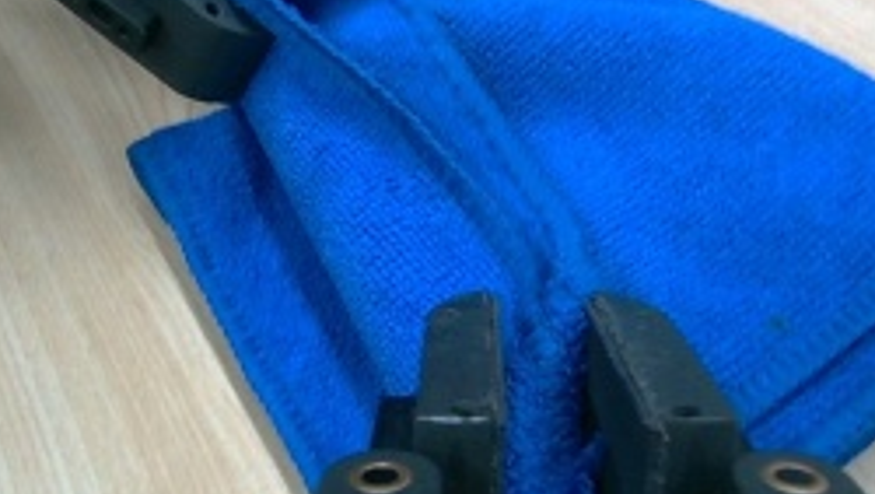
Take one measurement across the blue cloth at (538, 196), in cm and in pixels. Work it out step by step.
Physical size ≈ 12.7 cm
Edge pixels: (276, 421), (747, 19)
Size in the image = sqrt((747 - 276)^2 + (421 - 19)^2) = 619 px
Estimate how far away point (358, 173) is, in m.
0.129
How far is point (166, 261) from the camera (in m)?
0.178
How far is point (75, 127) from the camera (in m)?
0.206
